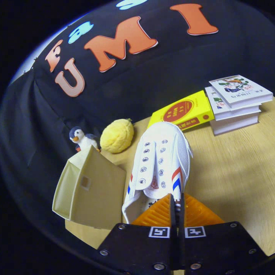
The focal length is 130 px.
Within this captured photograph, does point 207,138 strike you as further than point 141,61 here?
No

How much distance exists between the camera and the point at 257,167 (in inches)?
6.74

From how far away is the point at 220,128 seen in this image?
315 mm

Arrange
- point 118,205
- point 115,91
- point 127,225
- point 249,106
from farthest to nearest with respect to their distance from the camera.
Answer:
point 115,91 > point 118,205 > point 249,106 > point 127,225

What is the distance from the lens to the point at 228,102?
26.7 cm

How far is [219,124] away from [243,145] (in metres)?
0.103

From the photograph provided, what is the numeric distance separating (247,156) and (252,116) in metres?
0.158

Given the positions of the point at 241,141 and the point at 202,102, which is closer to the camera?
the point at 241,141

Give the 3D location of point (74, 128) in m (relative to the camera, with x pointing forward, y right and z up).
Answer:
(0.655, -0.368, 0.062)

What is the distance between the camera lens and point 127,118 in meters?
0.827

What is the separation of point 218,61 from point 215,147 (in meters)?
0.503

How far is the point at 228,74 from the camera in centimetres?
43.1

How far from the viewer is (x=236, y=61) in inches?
14.12

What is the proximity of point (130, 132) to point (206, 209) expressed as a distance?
0.499 meters

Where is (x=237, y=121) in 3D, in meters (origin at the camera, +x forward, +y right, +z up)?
(0.279, 0.287, 0.061)

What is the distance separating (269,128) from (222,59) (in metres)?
0.451

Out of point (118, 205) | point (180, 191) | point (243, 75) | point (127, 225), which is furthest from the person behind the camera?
point (243, 75)

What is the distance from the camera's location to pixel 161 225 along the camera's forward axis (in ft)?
0.242

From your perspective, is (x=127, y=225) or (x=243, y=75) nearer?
(x=127, y=225)

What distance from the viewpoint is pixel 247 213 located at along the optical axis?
0.118 metres

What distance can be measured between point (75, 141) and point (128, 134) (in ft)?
1.150

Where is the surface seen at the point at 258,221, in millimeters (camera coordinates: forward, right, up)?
(88, 191, -178)

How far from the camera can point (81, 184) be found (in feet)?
0.882
